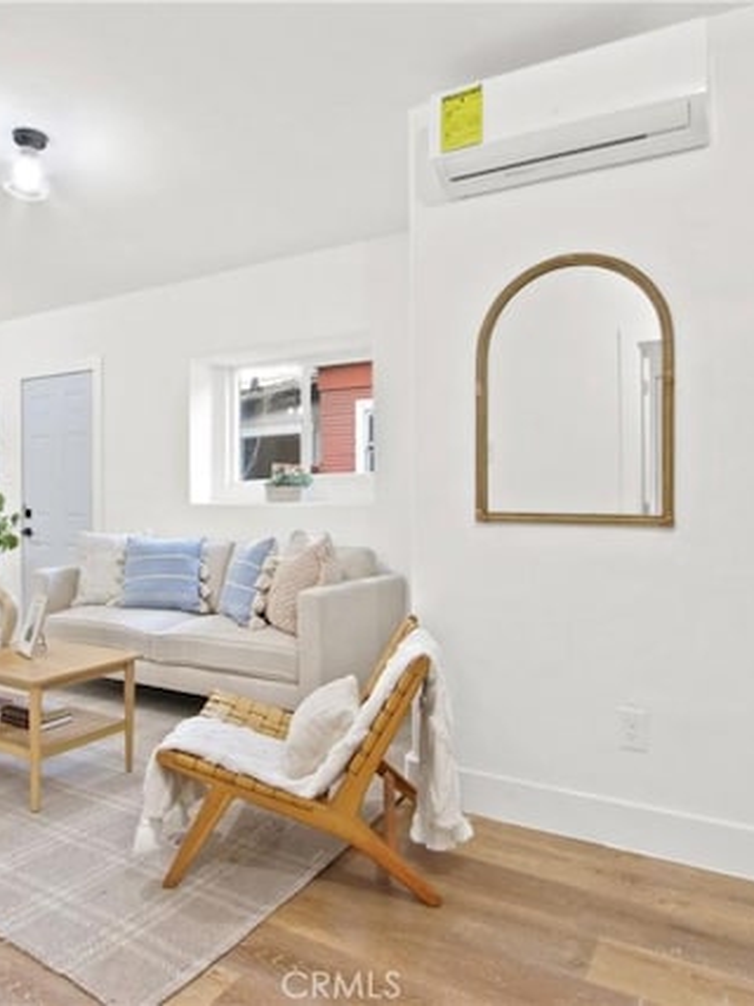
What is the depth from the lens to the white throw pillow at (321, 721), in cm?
199.1
